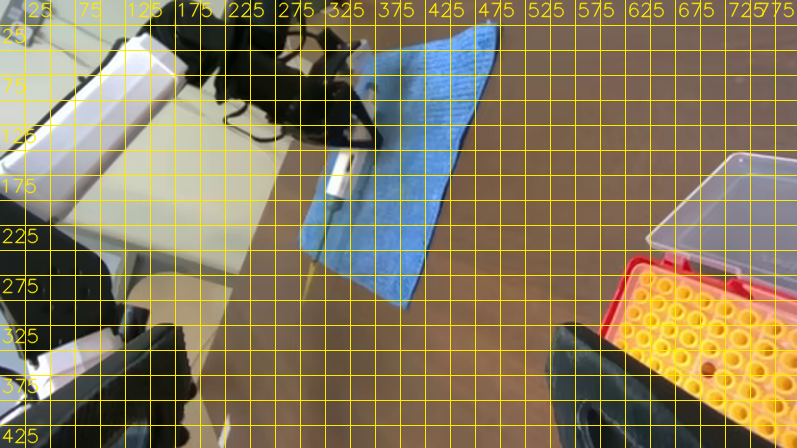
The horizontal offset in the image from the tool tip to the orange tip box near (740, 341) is 16 centimeters right.
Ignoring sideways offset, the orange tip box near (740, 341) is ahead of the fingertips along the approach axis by 8 centimeters.
